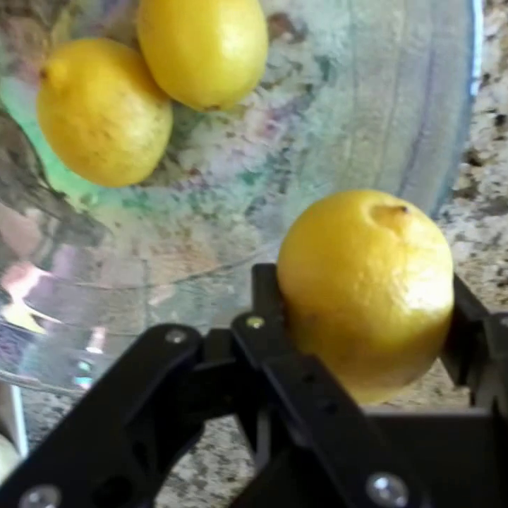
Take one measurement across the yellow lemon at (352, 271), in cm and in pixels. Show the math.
Physical size ≈ 5.3 cm
Edges: (297, 219), (439, 354)
Apparent size = √((439 - 297)² + (354 - 219)²) = 196 px
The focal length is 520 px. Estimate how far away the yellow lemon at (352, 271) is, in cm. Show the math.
Distance = focal length × physical size / apparent size = 520 × 5.3 / 196 = 14.1 cm
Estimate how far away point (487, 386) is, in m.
0.113
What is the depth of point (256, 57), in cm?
22.3
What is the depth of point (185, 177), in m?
0.307
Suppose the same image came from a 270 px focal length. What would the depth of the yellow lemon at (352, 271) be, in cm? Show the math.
Distance = focal length × physical size / apparent size = 270 × 5.3 / 196 = 7.3 cm
